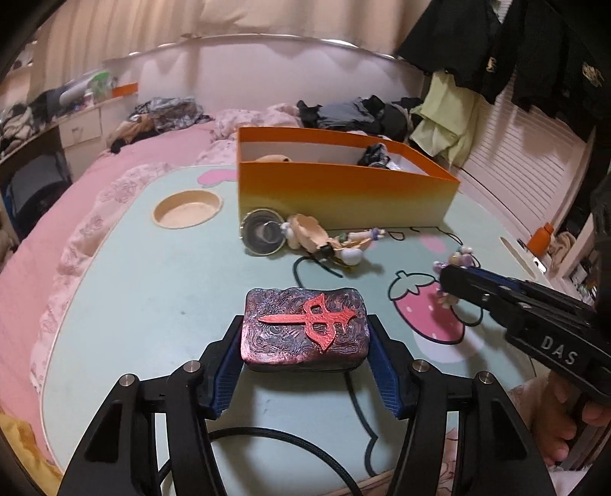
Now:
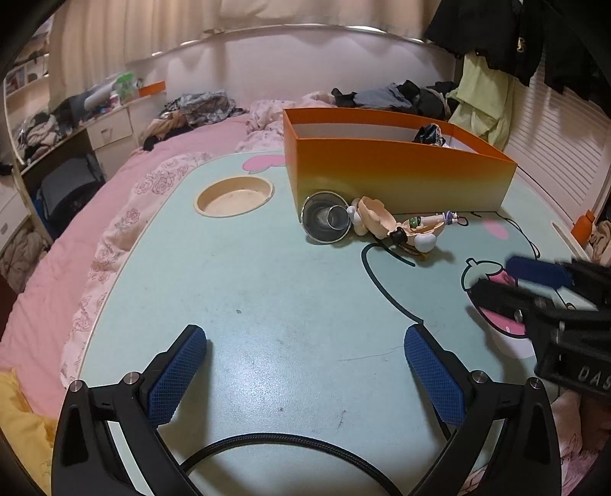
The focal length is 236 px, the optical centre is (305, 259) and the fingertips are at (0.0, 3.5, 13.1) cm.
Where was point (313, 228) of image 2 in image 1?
[252, 241]
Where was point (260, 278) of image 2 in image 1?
[204, 284]
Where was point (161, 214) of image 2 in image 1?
[122, 223]
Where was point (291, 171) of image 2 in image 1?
[236, 189]
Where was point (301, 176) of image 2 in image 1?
[243, 194]
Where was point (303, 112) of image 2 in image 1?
[256, 131]
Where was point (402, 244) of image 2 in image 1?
[331, 258]
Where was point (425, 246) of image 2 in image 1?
[352, 260]
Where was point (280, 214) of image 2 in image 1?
[226, 227]
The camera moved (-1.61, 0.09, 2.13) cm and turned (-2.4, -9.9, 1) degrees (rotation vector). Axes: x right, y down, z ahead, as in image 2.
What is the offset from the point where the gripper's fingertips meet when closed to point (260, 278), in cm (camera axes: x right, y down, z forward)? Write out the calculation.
Same point in image 1: (204, 284)
Lens distortion: too large to triangulate
Depth ≈ 14.3 cm
Right of the camera = (x - centre x) · depth / focal length = (260 - 305) · 14.3 / 236 = -2.7 cm
Down from the camera = (y - centre y) · depth / focal length = (278 - 259) · 14.3 / 236 = 1.2 cm
Offset = (right, down, depth) - fingertips = (-2.7, 1.2, 14.3) - (0.0, 3.5, 13.1) = (-2.7, -2.3, 1.2) cm
Is that point where the fingertips would close? no
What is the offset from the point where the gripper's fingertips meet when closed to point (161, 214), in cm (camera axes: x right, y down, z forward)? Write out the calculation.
Same point in image 1: (122, 223)
Lens distortion: too large to triangulate
Depth ≈ 19.7 cm
Right of the camera ≈ -14.1 cm
Down from the camera ≈ -4.4 cm
Offset = (right, down, depth) - fingertips = (-14.1, -4.4, 19.7) - (0.0, 3.5, 13.1) = (-14.1, -7.9, 6.6) cm
Is that point where the fingertips would close? no
